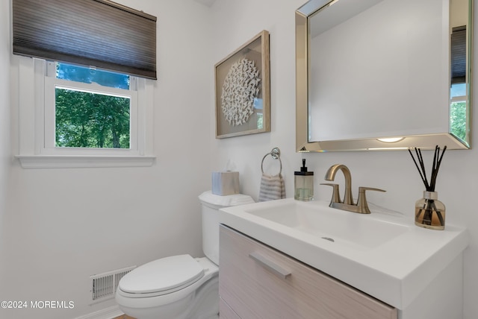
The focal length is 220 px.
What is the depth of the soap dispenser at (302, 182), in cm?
100.8
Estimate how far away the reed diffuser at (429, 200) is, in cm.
61.9
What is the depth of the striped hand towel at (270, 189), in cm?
120.0
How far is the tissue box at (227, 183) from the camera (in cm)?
141.7
